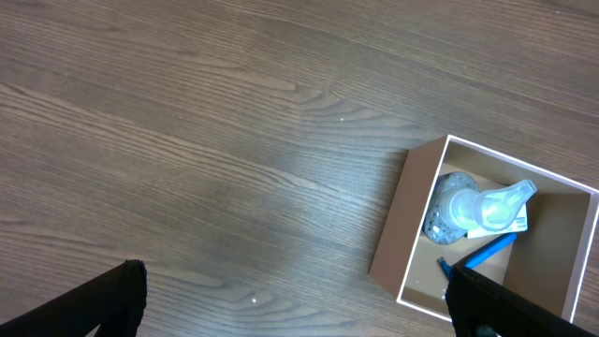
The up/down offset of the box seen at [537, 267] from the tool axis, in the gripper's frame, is 7.9 inches down.
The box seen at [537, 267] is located 16.4 inches from the end effector's fingertips.
